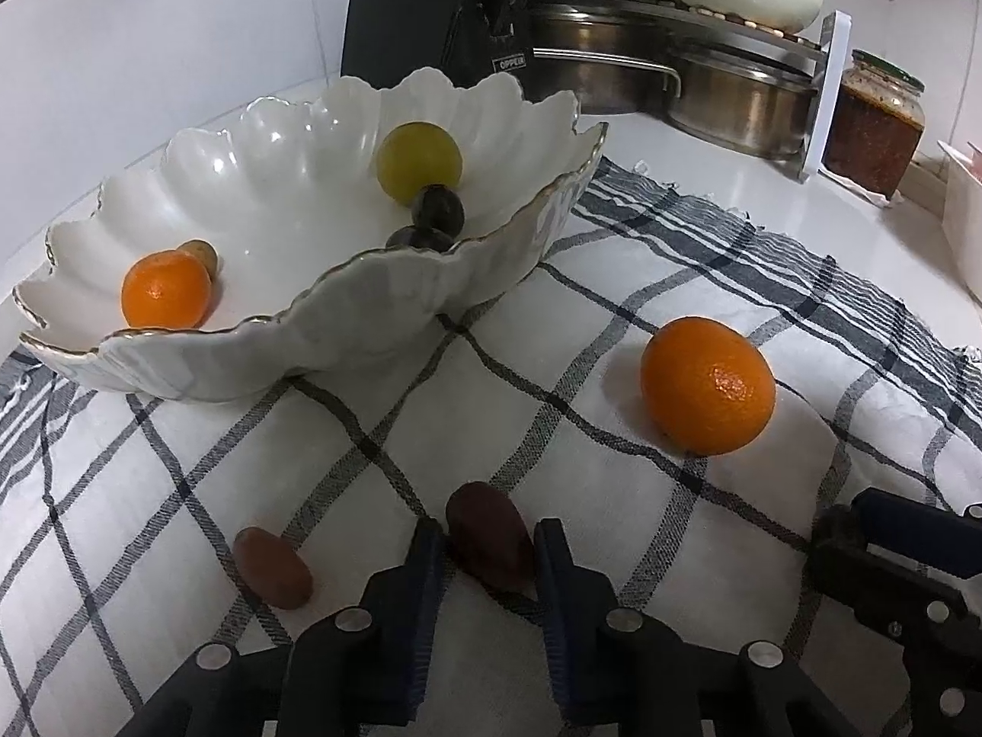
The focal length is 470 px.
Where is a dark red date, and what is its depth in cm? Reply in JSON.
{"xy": [490, 533], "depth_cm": 11.7}
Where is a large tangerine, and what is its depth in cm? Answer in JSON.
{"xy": [708, 385], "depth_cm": 12.2}
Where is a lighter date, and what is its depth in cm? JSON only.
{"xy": [274, 568], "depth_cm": 11.4}
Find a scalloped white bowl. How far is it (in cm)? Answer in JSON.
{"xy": [311, 353], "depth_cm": 12.1}
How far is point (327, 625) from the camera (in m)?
0.075
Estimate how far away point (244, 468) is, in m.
0.145
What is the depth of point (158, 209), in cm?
21.4
